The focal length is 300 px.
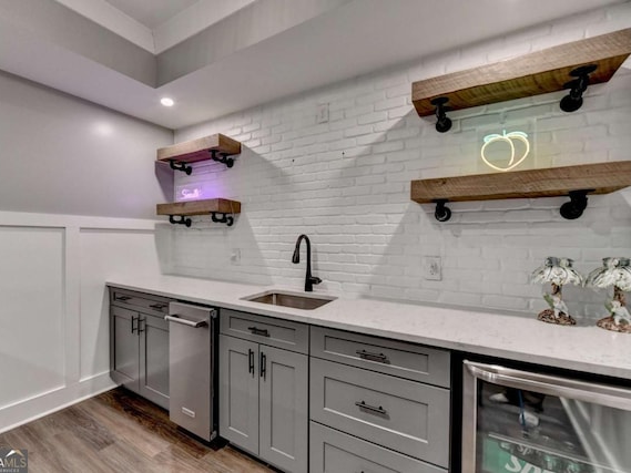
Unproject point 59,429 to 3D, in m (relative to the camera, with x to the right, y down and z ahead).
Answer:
(-1.76, 1.32, 2.03)

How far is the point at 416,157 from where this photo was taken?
1898 millimetres

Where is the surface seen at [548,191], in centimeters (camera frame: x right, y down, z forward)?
(106, -21, 138)

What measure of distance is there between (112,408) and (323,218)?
2.19 m

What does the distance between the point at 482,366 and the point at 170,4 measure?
276 centimetres

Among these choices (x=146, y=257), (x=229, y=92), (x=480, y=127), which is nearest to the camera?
(x=480, y=127)

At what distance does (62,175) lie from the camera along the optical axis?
7.66 ft

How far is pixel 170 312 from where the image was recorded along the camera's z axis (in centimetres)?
206

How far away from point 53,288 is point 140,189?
1.09 metres

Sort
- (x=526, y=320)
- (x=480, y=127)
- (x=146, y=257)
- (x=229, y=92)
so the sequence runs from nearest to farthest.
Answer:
(x=526, y=320) → (x=480, y=127) → (x=229, y=92) → (x=146, y=257)

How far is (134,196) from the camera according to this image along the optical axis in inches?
112

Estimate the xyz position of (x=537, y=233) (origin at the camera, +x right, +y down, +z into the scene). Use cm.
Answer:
(117, -2, 159)

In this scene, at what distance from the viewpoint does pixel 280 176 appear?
245cm

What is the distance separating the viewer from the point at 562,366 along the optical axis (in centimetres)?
100

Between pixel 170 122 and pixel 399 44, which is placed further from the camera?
pixel 170 122

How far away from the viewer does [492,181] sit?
4.87ft

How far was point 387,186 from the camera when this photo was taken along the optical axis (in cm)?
199

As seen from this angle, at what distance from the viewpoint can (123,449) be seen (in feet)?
6.07

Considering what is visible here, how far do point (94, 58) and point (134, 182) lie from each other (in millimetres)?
1153

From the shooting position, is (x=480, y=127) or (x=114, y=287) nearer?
(x=480, y=127)

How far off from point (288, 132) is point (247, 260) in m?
1.14

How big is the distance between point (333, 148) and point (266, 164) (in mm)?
630

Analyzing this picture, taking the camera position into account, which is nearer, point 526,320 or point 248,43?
point 526,320
